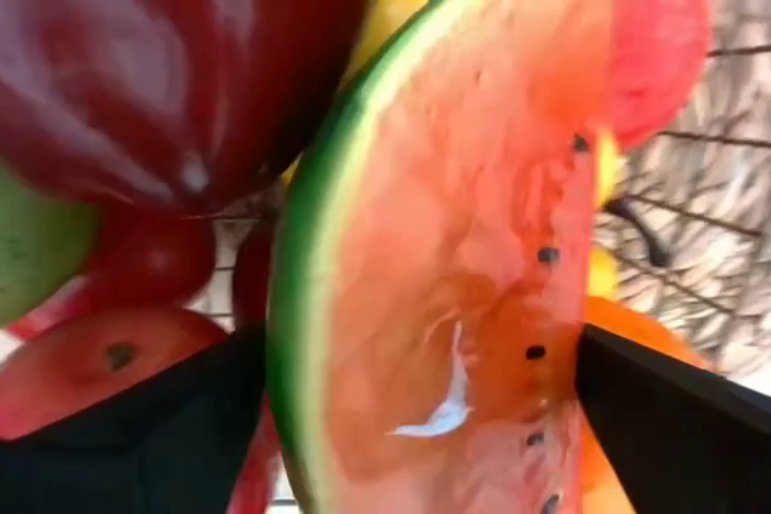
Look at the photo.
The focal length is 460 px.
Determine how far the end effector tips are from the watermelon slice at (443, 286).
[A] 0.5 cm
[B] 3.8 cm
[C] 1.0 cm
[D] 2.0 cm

B

